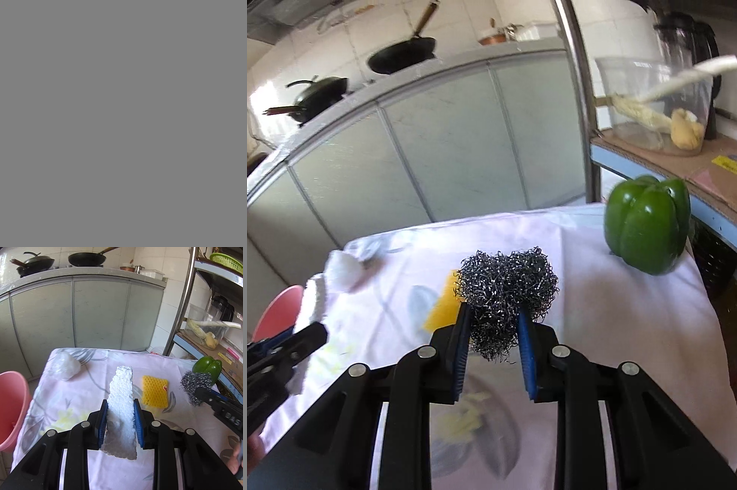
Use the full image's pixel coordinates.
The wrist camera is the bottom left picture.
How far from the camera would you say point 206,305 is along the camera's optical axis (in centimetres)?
54.8

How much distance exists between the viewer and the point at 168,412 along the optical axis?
0.698ft

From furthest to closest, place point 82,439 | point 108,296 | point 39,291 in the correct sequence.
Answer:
1. point 108,296
2. point 39,291
3. point 82,439

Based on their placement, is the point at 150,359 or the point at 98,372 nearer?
the point at 98,372

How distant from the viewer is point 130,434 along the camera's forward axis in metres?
0.09

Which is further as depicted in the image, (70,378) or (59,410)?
(70,378)

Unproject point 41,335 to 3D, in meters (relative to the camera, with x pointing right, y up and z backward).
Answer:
(-0.502, 0.212, -0.582)

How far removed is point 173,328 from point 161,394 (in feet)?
1.27

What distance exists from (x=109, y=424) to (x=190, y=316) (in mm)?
560

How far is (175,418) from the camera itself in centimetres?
20.2

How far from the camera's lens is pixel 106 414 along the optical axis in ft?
0.32

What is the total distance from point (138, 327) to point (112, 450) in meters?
1.01

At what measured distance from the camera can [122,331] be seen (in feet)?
3.01

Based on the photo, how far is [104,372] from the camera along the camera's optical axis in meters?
0.27

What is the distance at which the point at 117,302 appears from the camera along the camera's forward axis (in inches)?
28.28

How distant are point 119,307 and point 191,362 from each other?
647mm

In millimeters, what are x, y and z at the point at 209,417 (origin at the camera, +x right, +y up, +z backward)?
(217, -116, -204)

